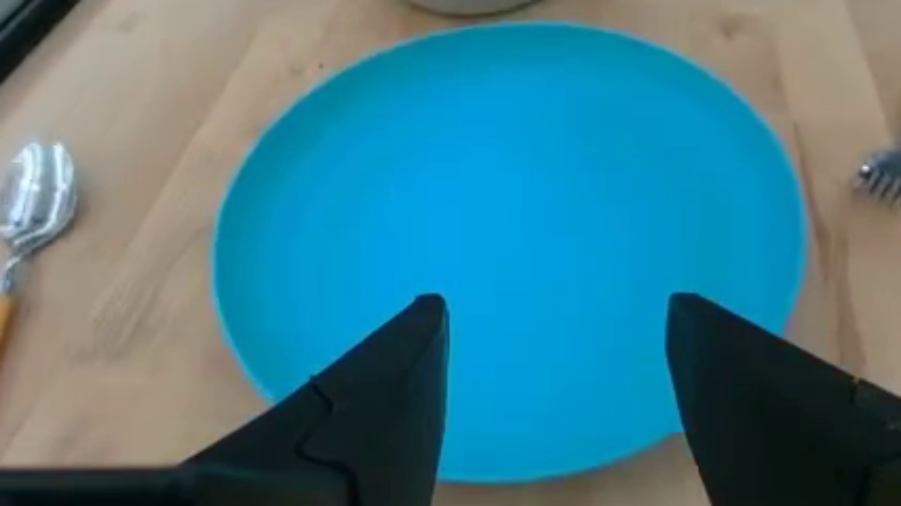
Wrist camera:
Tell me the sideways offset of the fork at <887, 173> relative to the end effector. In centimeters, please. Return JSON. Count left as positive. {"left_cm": -17.1}
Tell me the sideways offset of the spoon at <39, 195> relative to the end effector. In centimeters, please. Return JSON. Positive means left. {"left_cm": 25.0}
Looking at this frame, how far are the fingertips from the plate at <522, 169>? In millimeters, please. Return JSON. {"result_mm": 232}
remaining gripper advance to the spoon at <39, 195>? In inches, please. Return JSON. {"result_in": 9.2}
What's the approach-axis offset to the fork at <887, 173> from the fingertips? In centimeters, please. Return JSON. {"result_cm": 21.0}
